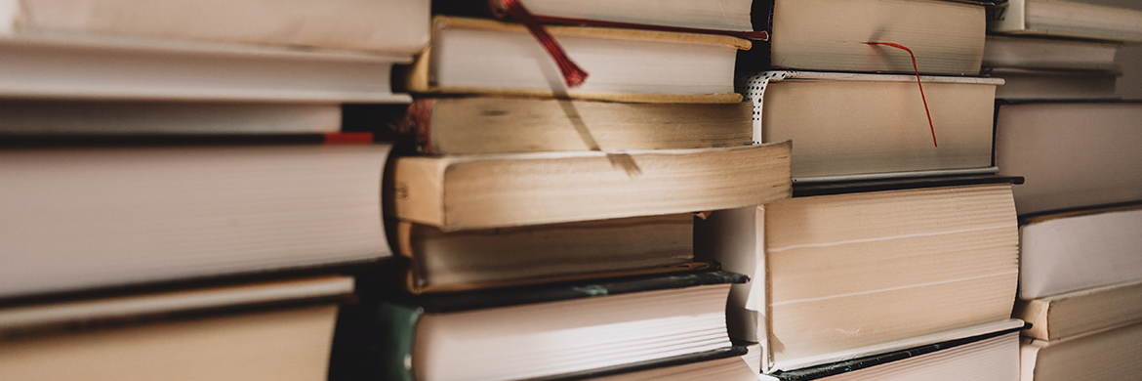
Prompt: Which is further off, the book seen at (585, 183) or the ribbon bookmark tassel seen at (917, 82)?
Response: The ribbon bookmark tassel.

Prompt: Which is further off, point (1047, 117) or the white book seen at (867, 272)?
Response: Point (1047, 117).

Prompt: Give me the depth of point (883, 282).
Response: About 39.6 centimetres.

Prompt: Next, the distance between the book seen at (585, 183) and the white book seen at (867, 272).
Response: About 14.3 centimetres.

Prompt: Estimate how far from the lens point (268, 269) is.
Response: About 29.2 centimetres.

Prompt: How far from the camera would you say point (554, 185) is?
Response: About 30.8 centimetres.

